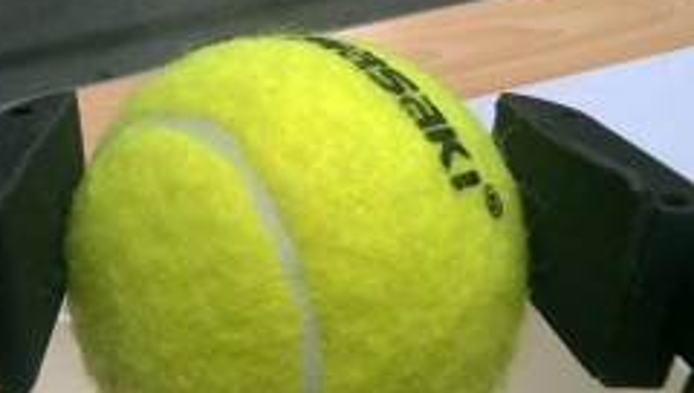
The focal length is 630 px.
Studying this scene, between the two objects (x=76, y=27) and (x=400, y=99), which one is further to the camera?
(x=76, y=27)

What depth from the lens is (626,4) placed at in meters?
0.464

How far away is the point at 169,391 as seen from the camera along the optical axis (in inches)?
3.29

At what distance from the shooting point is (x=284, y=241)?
0.258ft

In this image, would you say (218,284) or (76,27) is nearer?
(218,284)

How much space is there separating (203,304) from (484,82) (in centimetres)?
36.0

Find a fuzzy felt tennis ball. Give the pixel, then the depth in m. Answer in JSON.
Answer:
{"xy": [296, 264], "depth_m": 0.079}

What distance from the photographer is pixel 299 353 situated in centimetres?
8.0

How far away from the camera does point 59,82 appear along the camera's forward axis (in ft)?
4.232

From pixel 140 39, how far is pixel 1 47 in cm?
32.8

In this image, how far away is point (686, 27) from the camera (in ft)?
1.483

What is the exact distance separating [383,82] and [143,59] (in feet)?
4.457

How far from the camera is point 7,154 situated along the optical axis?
0.268 ft

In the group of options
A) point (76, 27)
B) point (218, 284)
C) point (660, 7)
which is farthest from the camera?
point (76, 27)

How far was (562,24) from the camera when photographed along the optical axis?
0.449m

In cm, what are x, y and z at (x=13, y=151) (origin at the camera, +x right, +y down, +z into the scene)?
(-4.7, -0.6, 8.2)

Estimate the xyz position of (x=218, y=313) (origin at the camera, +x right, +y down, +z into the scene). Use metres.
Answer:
(-0.017, 0.015, 0.080)
